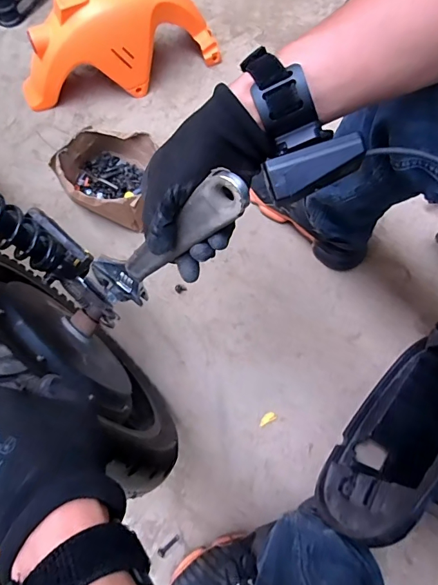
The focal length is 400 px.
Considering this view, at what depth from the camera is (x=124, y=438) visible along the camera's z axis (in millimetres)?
371

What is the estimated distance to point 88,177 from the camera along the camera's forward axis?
2.571 feet

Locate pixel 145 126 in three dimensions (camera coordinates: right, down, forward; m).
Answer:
(-0.164, -0.371, 0.863)

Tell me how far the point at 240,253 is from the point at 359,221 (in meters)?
0.23

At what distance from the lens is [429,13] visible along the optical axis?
0.774ft

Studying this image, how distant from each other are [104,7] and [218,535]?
948 millimetres

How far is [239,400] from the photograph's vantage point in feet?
2.18

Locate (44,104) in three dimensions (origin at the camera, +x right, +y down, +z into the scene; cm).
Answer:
(-39.6, -42.7, 85.3)

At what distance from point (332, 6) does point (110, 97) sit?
2.030 ft

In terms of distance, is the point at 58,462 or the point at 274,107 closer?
the point at 58,462

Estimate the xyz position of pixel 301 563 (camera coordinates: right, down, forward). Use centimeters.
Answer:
(7.3, 24.6, 40.7)

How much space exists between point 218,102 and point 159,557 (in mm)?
592

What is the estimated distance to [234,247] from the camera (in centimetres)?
75.8

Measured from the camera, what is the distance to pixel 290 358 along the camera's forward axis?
2.267 feet

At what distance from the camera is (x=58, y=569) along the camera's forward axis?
186 mm

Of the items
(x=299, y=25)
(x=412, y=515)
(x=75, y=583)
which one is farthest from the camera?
(x=299, y=25)

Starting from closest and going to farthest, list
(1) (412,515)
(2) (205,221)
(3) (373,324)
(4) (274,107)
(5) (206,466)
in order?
(4) (274,107) < (2) (205,221) < (1) (412,515) < (5) (206,466) < (3) (373,324)

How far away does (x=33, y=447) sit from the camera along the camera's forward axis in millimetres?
228

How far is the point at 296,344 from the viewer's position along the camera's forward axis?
0.70m

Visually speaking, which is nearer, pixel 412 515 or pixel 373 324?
pixel 412 515

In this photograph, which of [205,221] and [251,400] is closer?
[205,221]

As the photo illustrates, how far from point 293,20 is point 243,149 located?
90.7 cm

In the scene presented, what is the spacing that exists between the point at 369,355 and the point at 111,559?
0.57m
